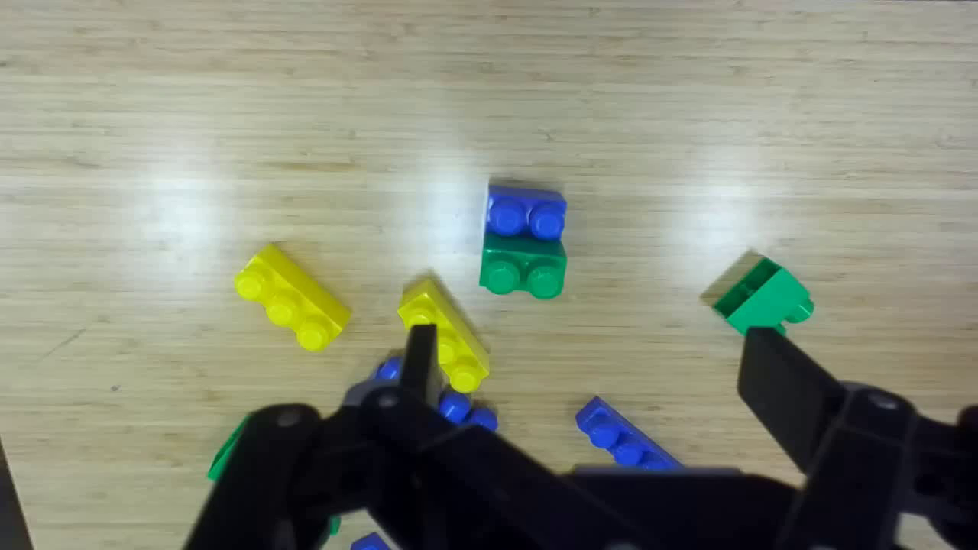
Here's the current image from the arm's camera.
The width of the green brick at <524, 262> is 4 centimetres.
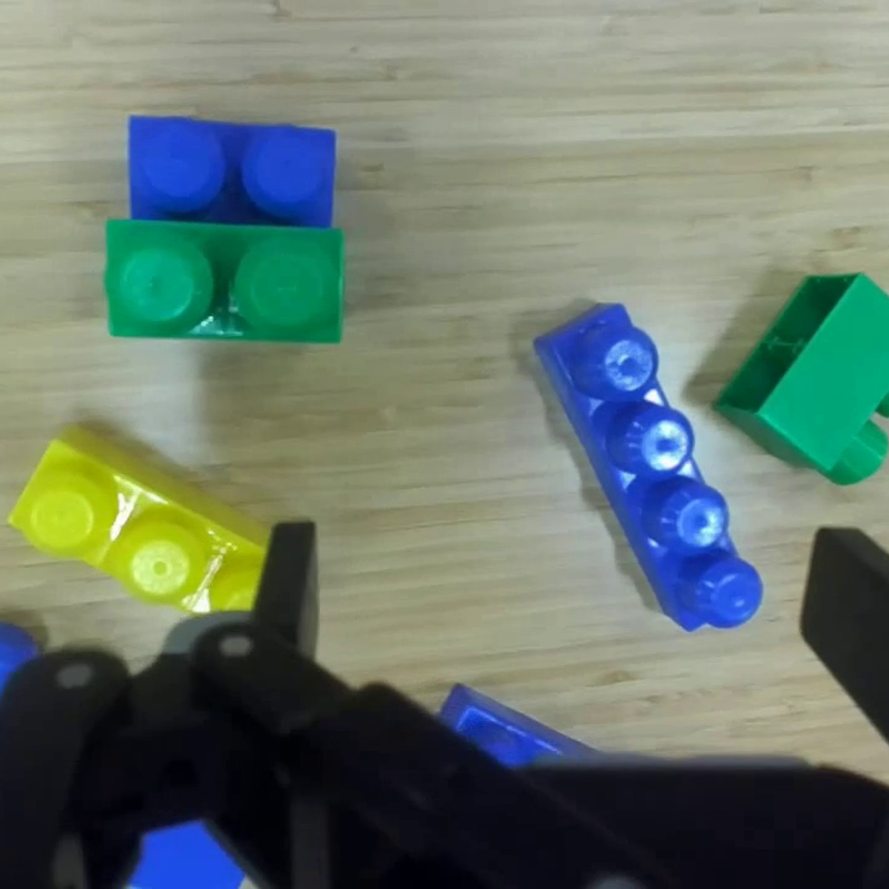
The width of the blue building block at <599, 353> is 3 centimetres.
